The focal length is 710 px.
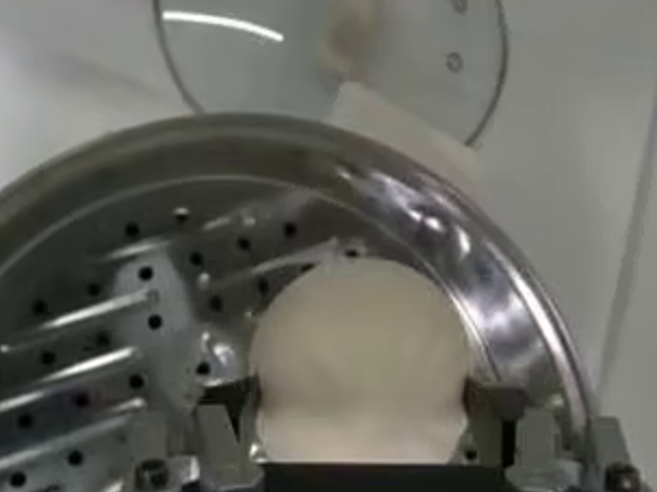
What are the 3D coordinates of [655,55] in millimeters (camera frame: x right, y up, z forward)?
(292, 170, 626)

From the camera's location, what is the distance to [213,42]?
51.8cm

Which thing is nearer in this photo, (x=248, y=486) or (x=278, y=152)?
(x=248, y=486)

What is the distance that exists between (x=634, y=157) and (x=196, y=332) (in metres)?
0.432

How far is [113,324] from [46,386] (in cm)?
3.9

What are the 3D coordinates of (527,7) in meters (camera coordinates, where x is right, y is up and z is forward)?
(0.169, 0.203, 0.597)

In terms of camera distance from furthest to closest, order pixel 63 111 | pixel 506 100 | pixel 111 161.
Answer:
pixel 506 100 > pixel 63 111 > pixel 111 161

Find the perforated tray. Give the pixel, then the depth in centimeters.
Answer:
(42, 415), 31.2 centimeters

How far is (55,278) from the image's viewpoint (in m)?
0.324

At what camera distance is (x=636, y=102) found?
0.610 m

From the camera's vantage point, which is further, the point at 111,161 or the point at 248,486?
the point at 111,161

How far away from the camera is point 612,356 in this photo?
1.835 feet

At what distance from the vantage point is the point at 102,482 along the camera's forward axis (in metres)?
0.313

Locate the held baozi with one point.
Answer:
(358, 360)

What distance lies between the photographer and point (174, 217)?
34.3 centimetres

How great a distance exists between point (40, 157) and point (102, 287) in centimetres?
18.8

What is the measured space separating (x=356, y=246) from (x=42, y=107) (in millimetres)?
258

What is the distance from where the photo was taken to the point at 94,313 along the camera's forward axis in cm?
32.6

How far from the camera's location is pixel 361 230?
36.4 cm
